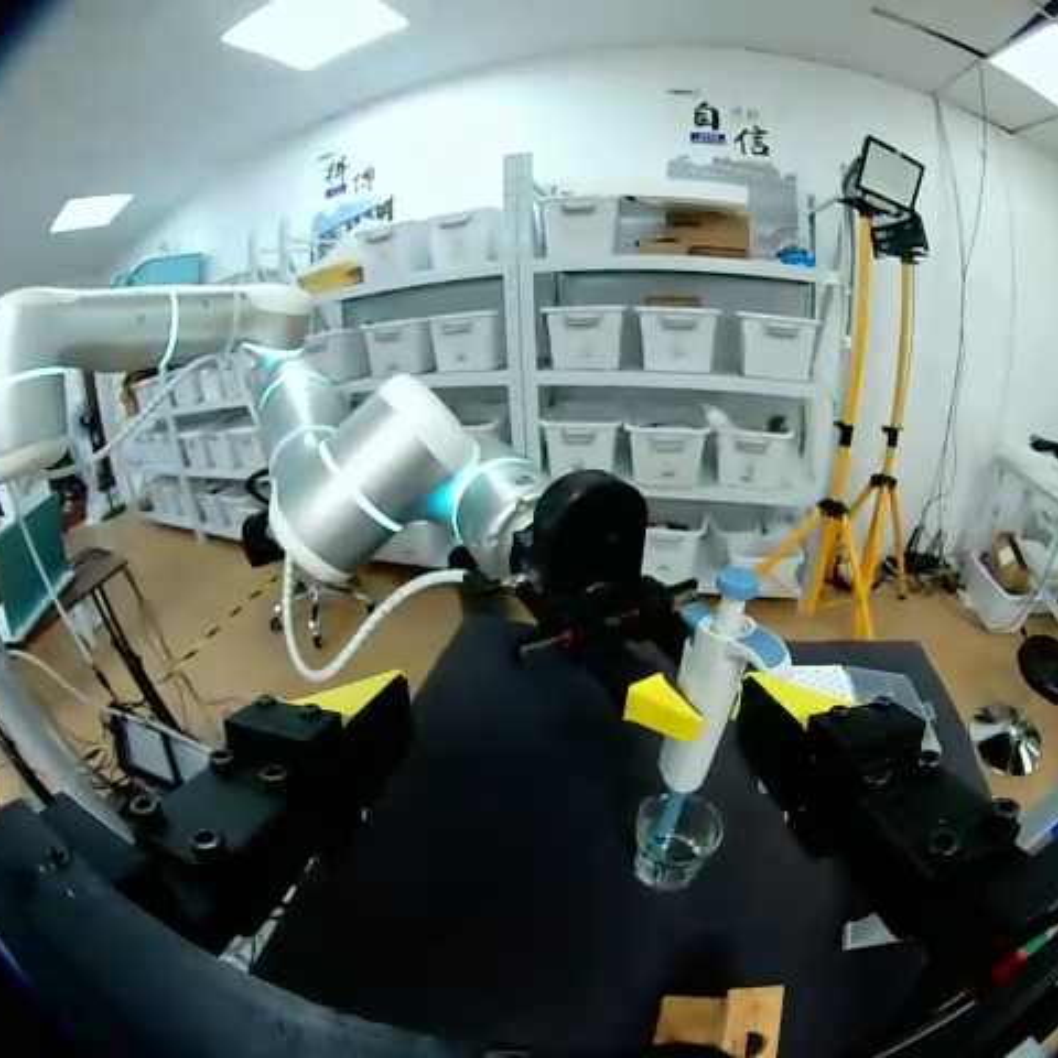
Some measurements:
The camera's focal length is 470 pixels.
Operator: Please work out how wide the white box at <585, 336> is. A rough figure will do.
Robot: approx. 25cm
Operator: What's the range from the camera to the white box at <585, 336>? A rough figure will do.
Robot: approx. 154cm
